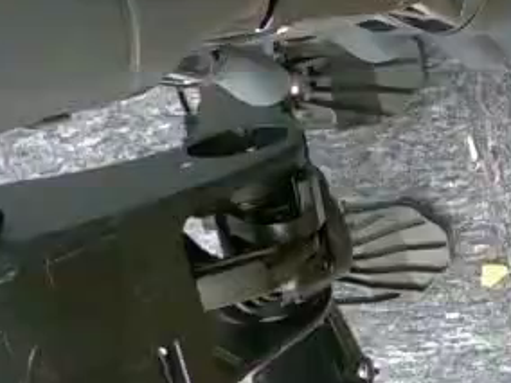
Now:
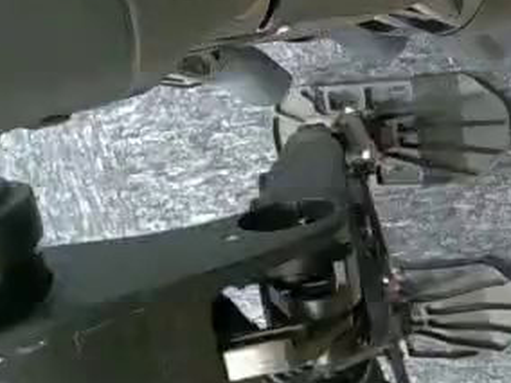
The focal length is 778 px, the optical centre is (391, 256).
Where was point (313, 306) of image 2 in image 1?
[279, 229]
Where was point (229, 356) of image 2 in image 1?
[202, 284]
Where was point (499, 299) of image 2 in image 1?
[418, 239]
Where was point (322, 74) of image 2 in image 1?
hidden
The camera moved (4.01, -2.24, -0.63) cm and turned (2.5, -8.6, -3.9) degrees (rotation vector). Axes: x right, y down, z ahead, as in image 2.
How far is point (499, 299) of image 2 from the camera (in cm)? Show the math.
Same point in image 1: (418, 239)
Lens distortion: small
Without the rotation = (418, 239) rotated by (-2.5, 8.6, 3.9) degrees = (536, 279)
Parallax in x = 536 - 499 = 37 px
Pixels from centre = 536 - 391 = 145 px
Depth = (focal length * move right - pixels from centre * move ahead) / parallax = (778 * 4.01 - 145 * (-0.63)) / 37 = (3119.78 - (-91.35)) / 37 = 3211.13 / 37 = 86.8 cm
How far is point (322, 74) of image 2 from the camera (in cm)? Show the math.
Same point in image 1: hidden, so can't triangulate
Estimated depth ~ 83.7 cm
